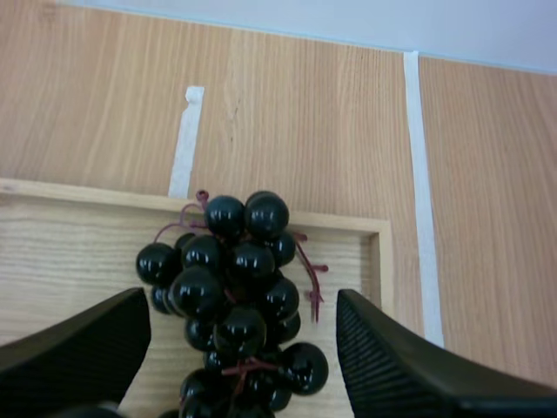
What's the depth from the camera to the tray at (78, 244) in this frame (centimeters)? 18.9 centimeters
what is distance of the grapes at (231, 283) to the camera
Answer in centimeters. 15.0 centimeters
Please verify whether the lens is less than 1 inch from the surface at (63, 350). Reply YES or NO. NO
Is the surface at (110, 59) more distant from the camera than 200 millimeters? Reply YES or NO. YES
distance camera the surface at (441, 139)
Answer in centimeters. 24.9 centimeters
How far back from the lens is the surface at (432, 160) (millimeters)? 243 millimeters
